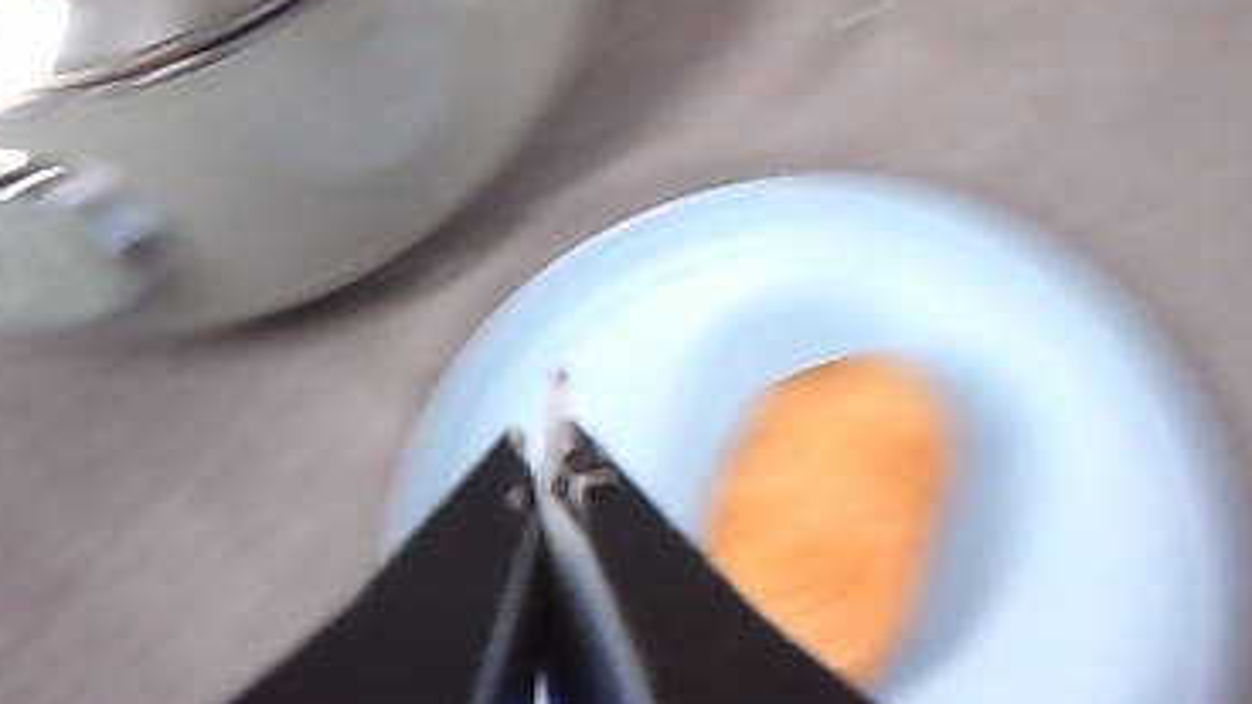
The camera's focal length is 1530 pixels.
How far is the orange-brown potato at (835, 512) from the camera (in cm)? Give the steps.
True size: about 4.8 cm
Endpoints: (719, 483), (931, 536)
Apparent size = sqrt((931 - 719)^2 + (536 - 483)^2) = 219 px
Distance = focal length * true size / apparent size = 1530 * 4.8 / 219 = 33.5 cm
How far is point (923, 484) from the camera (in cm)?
34.9
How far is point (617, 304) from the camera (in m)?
0.427
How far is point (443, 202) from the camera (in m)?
0.426
